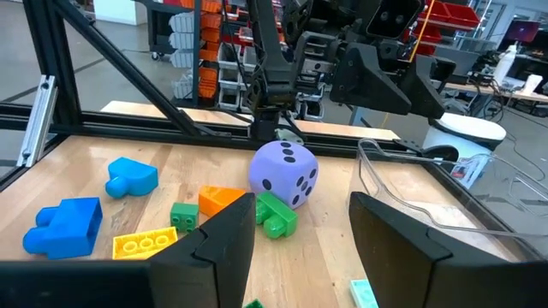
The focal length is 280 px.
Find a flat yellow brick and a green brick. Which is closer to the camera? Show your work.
Flat yellow brick: pixel (144, 245), depth ≈ 29.9 cm
Green brick: pixel (277, 213), depth ≈ 36.2 cm
Compare the depths: 29.9 < 36.2
Closer to the camera: flat yellow brick
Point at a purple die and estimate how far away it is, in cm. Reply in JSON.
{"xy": [284, 174], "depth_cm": 38.0}
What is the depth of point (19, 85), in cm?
238.1
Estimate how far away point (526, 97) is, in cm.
220.9
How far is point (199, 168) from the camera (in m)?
0.48
